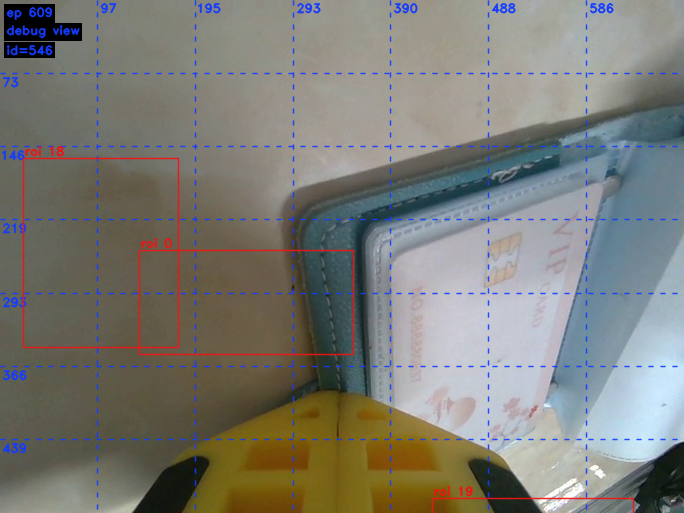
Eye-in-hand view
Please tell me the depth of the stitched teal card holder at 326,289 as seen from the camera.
3.0 inches.

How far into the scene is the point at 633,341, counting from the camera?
4.2 inches.

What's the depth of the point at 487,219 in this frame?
3.1 inches.

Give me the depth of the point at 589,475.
9.0 inches.

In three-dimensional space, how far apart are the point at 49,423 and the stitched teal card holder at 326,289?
2.0 inches.

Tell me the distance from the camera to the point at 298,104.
2.4 inches.

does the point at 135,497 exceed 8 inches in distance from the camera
No.

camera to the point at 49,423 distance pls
2.7 inches.

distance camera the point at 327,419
3.1 inches.

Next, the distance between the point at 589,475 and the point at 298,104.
10.3 inches.

